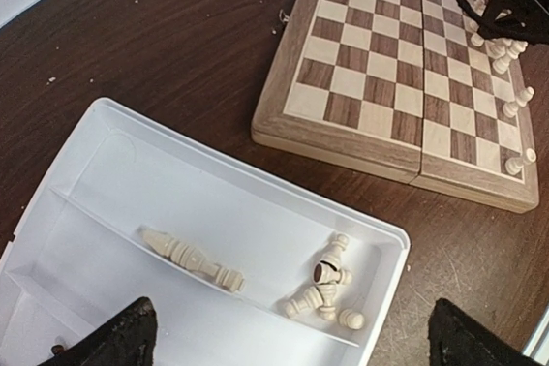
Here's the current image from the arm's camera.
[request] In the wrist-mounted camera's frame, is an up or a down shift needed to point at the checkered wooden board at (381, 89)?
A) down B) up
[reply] B
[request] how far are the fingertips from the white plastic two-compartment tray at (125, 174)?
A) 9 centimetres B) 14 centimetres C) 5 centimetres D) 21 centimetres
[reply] D
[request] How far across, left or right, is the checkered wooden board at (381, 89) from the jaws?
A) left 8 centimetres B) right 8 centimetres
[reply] B
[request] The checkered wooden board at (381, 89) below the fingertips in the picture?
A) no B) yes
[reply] A
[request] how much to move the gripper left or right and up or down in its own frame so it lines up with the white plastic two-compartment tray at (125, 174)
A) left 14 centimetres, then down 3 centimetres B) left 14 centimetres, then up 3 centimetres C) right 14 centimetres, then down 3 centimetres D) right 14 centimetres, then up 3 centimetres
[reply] A
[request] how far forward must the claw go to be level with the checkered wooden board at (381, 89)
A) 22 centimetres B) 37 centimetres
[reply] A
